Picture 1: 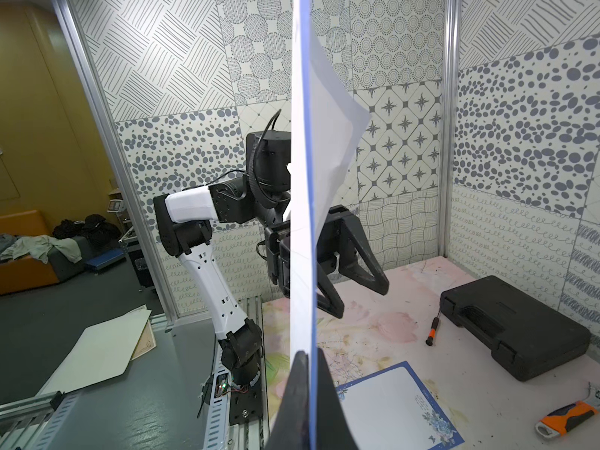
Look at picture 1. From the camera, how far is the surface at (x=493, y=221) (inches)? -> 29.4 inches.
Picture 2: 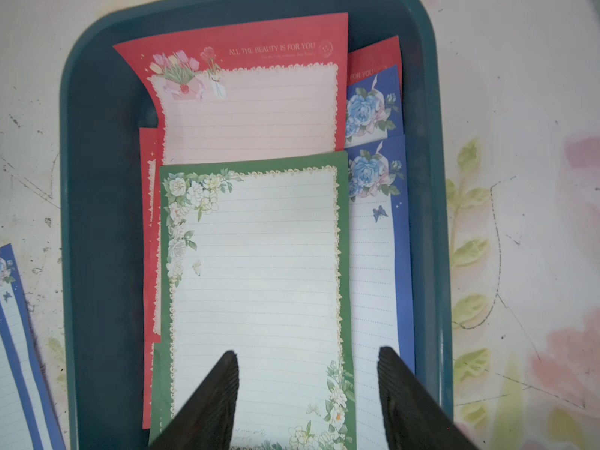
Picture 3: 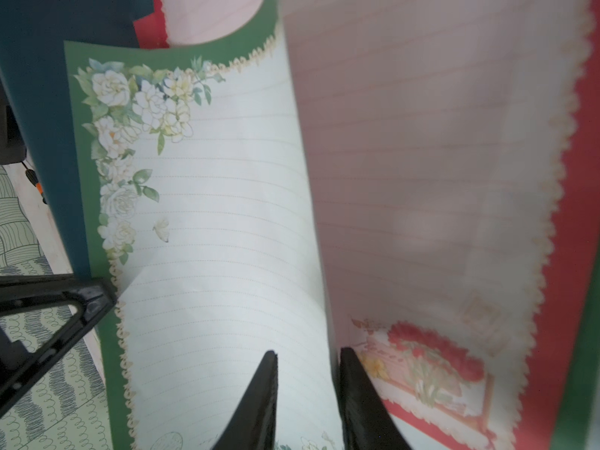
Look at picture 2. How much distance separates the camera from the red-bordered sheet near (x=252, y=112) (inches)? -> Estimated at 8.3 inches.
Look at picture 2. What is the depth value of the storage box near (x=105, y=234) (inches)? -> 7.9 inches or so.
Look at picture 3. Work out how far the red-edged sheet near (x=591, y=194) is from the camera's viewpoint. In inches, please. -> I'd estimate 2.1 inches.
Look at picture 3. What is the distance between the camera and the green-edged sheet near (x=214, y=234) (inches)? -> Approximately 5.3 inches.
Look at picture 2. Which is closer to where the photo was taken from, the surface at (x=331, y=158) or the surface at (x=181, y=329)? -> The surface at (x=331, y=158) is closer to the camera.
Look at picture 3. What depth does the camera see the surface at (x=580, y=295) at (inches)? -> Looks like 2.4 inches.
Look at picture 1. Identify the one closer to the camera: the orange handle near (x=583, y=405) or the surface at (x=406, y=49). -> The orange handle near (x=583, y=405) is the nearer one.
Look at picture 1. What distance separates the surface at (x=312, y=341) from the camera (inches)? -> It's 3.3 inches away.
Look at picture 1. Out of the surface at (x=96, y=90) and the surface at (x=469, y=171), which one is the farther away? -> The surface at (x=469, y=171) is the more distant one.
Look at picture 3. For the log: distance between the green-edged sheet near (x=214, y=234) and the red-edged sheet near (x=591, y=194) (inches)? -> They're about 5.4 inches apart.
